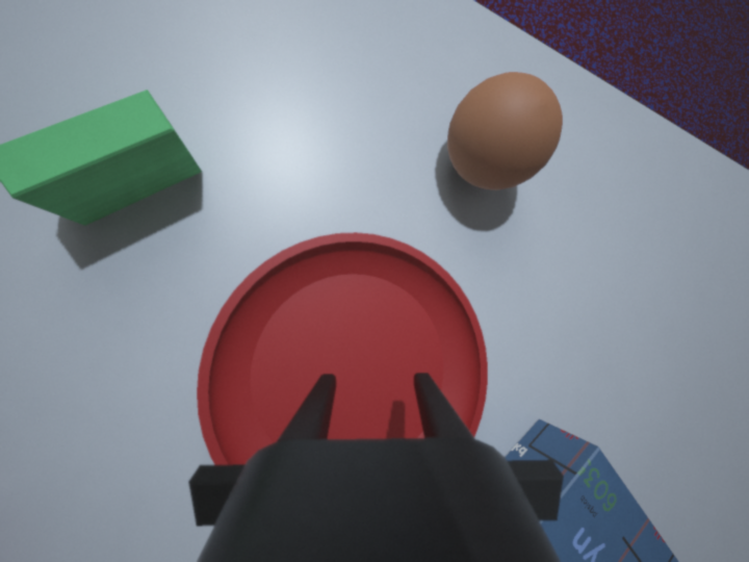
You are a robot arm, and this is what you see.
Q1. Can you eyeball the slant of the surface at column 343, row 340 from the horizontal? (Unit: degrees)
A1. ~0°

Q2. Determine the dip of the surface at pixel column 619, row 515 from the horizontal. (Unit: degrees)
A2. ~0°

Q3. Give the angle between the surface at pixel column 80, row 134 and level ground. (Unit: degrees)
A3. ~0°

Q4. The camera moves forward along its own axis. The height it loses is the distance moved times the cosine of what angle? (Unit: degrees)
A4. ~15°

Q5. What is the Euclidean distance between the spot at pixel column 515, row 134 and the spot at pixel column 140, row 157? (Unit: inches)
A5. ~6.2 inches

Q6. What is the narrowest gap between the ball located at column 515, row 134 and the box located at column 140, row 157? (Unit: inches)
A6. ~4.9 inches

